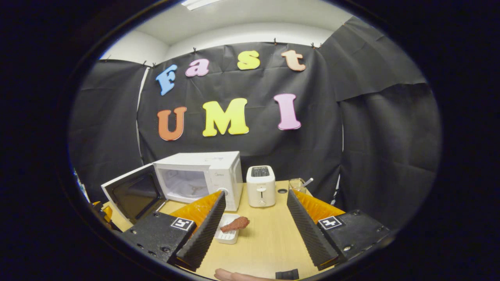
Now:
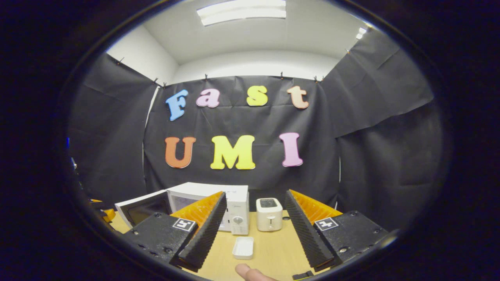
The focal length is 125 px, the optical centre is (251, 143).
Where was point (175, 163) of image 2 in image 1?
[168, 136]
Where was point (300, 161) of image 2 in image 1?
[297, 124]
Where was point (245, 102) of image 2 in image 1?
[236, 67]
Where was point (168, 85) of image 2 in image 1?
[157, 64]
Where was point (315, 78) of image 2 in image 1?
[312, 44]
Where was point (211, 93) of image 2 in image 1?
[200, 63]
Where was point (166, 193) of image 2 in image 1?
[153, 167]
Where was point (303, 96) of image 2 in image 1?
[299, 59]
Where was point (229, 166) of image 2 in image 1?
[222, 132]
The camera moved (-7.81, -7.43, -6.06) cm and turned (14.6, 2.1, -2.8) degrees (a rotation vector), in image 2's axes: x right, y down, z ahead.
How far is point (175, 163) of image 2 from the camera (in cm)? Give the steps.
In image 1: (168, 136)
Lens distortion: too large to triangulate
Estimated depth ≈ 88.4 cm
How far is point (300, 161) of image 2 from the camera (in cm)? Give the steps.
In image 1: (297, 124)
Lens distortion: small
With the camera's turn undone = (297, 124) rotated by (-14.6, -2.1, 2.8) degrees = (292, 158)
Parallax in x = 292 - 300 = -8 px, too small to triangulate
Estimated depth ≈ 90.7 cm
